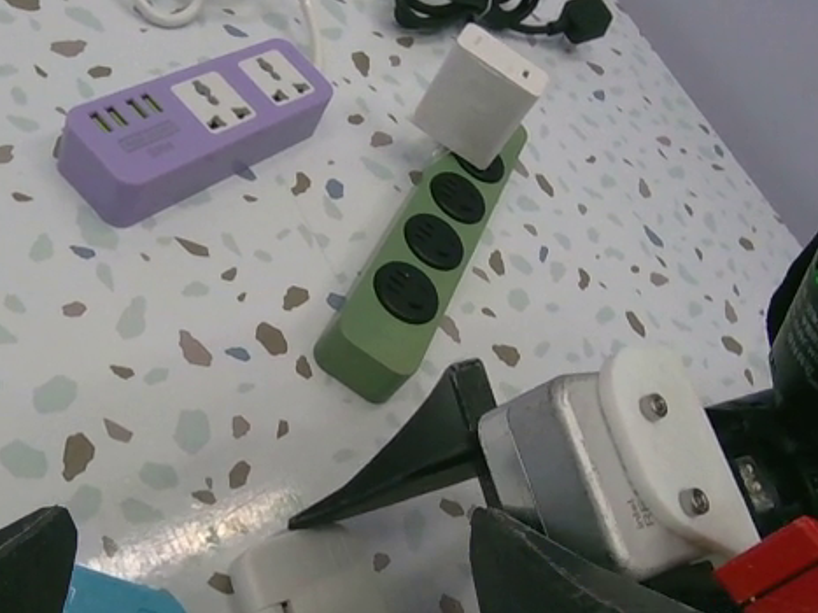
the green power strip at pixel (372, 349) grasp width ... 1.8 in
